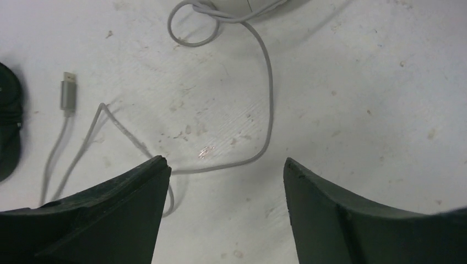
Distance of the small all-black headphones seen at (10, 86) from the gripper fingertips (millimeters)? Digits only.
312
